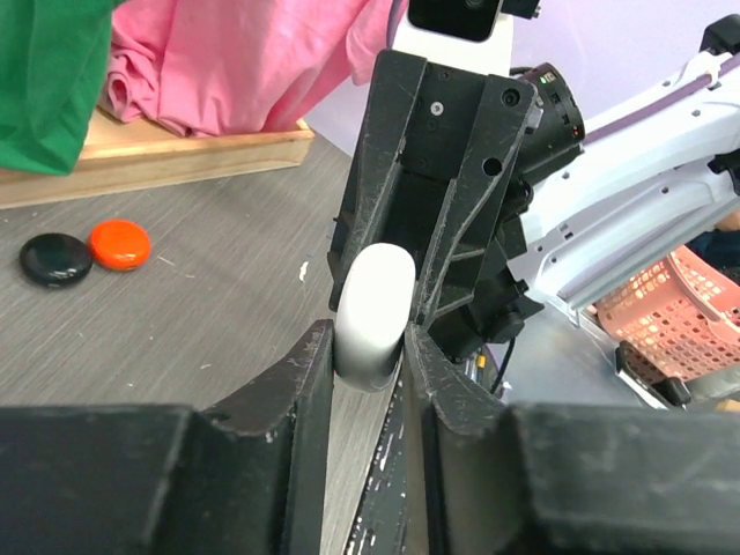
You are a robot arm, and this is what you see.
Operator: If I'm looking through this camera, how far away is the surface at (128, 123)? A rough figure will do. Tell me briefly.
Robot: 500 millimetres or so.
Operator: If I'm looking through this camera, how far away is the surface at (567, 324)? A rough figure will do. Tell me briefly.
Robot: 803 millimetres or so.
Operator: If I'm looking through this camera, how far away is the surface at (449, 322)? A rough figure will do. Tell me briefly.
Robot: 530 millimetres or so.
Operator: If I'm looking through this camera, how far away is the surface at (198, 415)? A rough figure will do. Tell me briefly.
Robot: 41 millimetres or so.
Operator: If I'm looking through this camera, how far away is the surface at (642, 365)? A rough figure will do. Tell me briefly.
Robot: 838 millimetres or so.
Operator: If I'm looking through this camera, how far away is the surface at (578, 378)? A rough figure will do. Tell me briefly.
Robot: 715 millimetres or so.
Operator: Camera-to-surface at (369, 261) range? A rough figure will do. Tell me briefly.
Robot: Approximately 136 millimetres.
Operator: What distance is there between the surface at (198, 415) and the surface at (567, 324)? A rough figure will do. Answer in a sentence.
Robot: It comes to 847 millimetres.
